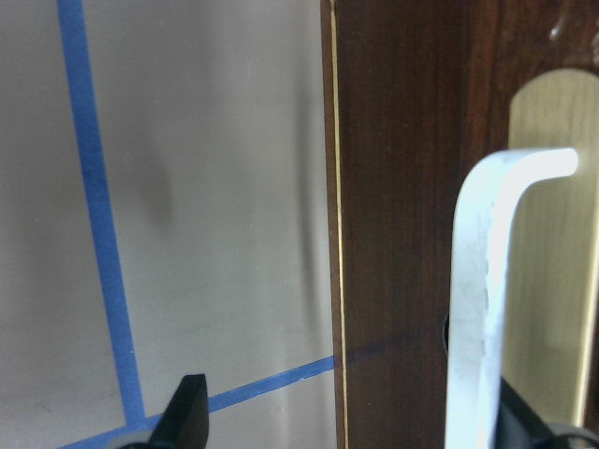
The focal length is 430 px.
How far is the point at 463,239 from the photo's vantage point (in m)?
0.117

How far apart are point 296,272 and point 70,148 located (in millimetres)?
140

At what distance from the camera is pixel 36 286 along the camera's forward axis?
20.2cm

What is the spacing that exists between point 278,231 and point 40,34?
15.0 centimetres

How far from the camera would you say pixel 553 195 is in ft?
0.422

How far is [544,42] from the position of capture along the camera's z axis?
0.449ft

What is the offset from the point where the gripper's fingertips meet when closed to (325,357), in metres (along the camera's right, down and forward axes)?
(0.003, 0.031, 0.131)

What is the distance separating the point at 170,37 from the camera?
0.698 ft

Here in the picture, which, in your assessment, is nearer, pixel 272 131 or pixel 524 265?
pixel 524 265

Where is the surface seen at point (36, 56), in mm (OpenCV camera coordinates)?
(-115, -74, 188)

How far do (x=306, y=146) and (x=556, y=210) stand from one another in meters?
0.155

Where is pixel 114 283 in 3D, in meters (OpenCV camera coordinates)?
(-0.094, 0.029, 0.218)

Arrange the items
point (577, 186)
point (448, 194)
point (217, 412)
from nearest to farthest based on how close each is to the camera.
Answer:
point (577, 186)
point (448, 194)
point (217, 412)

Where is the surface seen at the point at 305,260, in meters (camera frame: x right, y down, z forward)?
(0.002, 0.021, 0.271)

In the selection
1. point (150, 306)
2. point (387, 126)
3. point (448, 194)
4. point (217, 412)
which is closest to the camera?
point (448, 194)

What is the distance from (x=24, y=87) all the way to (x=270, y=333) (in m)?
0.181

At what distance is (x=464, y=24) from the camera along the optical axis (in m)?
0.161

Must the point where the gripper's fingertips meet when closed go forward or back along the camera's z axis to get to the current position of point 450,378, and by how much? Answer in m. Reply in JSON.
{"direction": "back", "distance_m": 0.038}

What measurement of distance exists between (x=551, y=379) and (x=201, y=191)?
177 millimetres

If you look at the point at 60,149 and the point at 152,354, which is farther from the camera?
the point at 152,354

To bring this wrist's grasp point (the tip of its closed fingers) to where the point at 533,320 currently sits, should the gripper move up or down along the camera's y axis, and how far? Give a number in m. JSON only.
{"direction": "up", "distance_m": 0.028}

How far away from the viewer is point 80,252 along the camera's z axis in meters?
0.208

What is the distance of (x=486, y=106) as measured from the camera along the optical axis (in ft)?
0.521

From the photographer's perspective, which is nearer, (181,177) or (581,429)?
(581,429)

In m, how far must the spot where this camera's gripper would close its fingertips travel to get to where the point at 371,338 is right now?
0.094

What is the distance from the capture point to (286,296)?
26.9 cm

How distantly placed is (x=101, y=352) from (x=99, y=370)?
0.033 feet
